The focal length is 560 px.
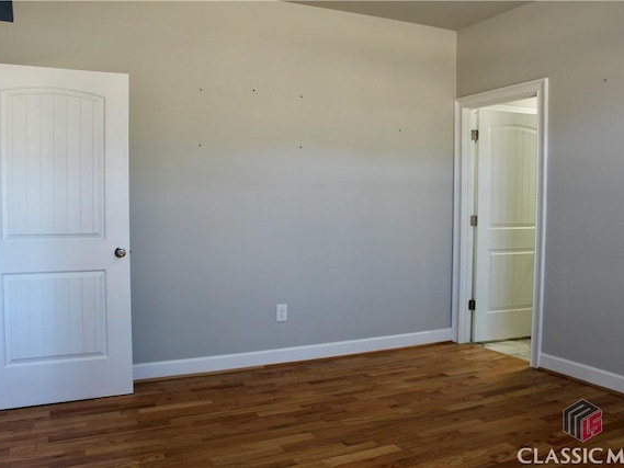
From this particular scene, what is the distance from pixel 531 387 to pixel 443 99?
7.67ft

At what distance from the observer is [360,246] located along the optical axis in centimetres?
432

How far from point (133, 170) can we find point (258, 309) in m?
1.28

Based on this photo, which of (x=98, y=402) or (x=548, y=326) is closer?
(x=98, y=402)

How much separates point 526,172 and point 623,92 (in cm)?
142

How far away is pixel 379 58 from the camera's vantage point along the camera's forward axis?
4337mm

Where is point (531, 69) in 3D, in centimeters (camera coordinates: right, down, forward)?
(155, -116, 398)

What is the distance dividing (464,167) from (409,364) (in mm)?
1678

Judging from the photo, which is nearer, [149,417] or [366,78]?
[149,417]

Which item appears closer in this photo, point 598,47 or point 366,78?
point 598,47

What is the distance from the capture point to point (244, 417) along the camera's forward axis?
3.05 metres

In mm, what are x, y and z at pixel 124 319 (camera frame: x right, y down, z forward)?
(-1112, 507, 3308)

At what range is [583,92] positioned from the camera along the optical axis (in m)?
3.63

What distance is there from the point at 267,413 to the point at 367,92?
249 cm

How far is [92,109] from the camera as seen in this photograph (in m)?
3.19

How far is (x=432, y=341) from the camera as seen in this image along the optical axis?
4.65 meters

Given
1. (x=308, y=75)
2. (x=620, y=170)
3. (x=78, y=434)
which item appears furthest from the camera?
(x=308, y=75)

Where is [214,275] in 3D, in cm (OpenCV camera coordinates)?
(-67, 28, 382)

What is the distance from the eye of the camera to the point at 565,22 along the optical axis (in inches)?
148

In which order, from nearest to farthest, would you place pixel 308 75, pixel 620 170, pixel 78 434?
pixel 78 434, pixel 620 170, pixel 308 75

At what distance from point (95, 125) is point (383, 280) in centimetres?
240

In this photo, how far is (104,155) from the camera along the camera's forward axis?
3.22m

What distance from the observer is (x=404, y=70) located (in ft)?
14.6
